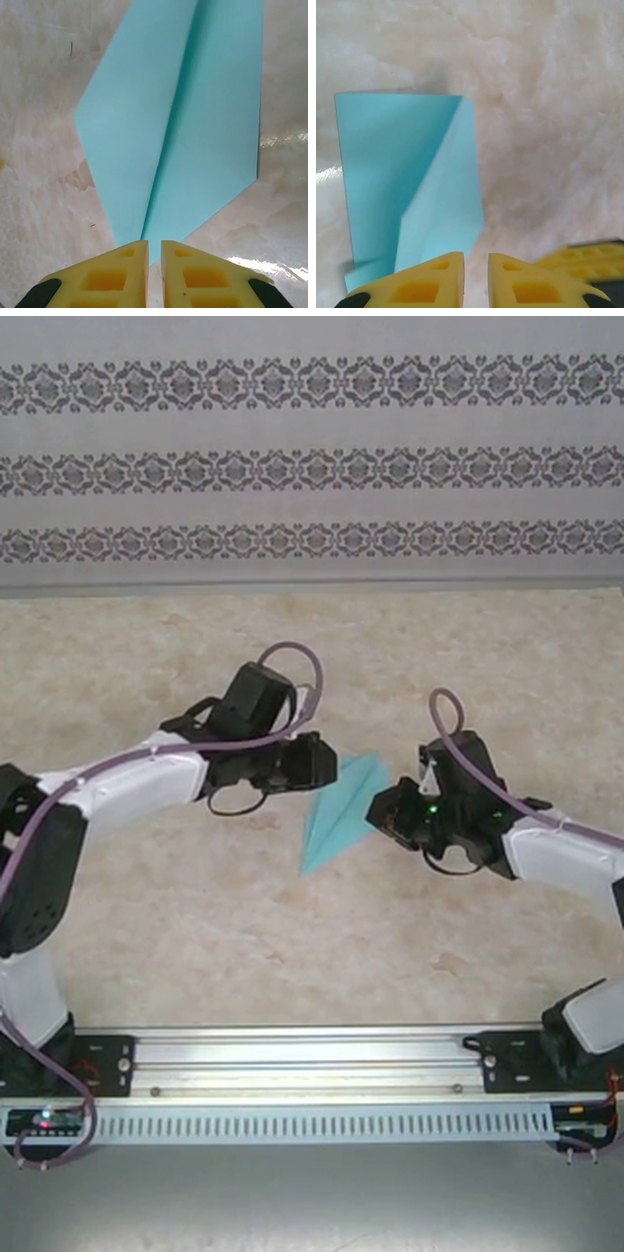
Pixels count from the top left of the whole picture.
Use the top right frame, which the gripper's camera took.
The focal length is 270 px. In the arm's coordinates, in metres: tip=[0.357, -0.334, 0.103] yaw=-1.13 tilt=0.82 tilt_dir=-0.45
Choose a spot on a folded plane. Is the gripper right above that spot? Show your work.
Folded plane: pixel (407, 178)
Spot straight below the gripper: (382, 225)
Error right in the picture ~ 0.015 m
Error up in the picture ~ 0.028 m
Picture right, in the arm's axes = (cos(yaw), sin(yaw)) = (cos(-1.13), sin(-1.13)) = (0.427, -0.904)
Picture up, in the arm's axes = (-sin(yaw), cos(yaw)) = (0.904, 0.427)
Move = error right * picture right + error up * picture up = 0.015 * (0.427, -0.904) + 0.028 * (0.904, 0.427) = (0.032, -0.002) m
Goal = tip + move = (0.357, -0.334) + (0.032, -0.002) = (0.389, -0.336) m
Length of the move = sqrt(0.032**2 + (-0.002)**2) = 0.032 m
Lined up (within 0.02 m)? 0.032 >= 0.02, so no
